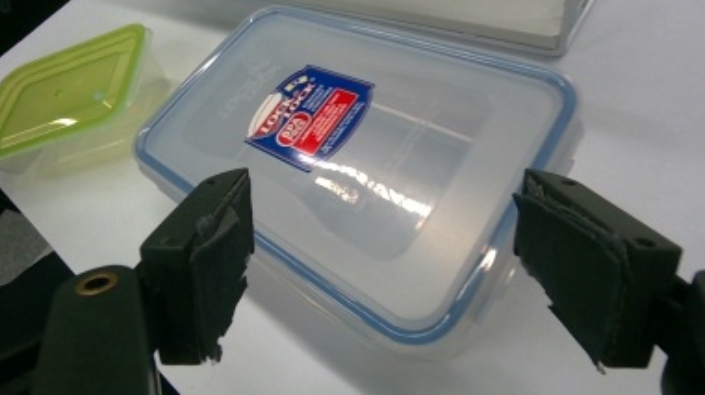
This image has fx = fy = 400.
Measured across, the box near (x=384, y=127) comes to 0.121 m.
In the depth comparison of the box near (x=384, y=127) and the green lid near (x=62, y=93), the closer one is the box.
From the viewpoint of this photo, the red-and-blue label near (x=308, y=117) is 0.181 m away.
